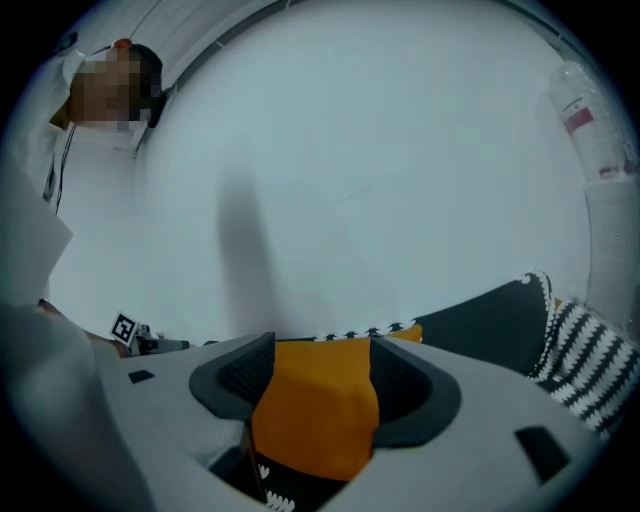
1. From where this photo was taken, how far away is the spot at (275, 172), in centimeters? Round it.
Maybe 44 cm.
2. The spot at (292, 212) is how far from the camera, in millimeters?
Maybe 439 mm.
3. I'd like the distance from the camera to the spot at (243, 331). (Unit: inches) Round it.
That's 23 in.
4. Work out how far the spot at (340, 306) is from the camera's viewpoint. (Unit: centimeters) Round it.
It's 43 cm away.
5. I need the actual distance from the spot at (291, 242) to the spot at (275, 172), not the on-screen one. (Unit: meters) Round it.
Estimated: 0.24 m.
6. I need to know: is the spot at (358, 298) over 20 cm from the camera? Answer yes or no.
Yes
